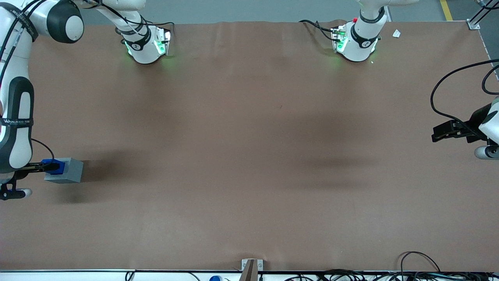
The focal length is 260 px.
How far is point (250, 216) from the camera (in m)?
1.026
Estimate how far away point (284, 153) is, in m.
1.116
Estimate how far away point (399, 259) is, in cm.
95.7
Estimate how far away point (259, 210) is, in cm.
103.2
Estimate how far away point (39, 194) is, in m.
1.072
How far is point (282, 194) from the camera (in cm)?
105.5
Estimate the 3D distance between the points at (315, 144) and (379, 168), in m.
0.280
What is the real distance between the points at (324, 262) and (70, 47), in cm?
158.2
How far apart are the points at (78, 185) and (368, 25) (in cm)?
139.2
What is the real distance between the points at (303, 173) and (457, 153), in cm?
66.2
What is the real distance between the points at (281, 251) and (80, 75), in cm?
125.5
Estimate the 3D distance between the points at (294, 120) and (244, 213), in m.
0.466
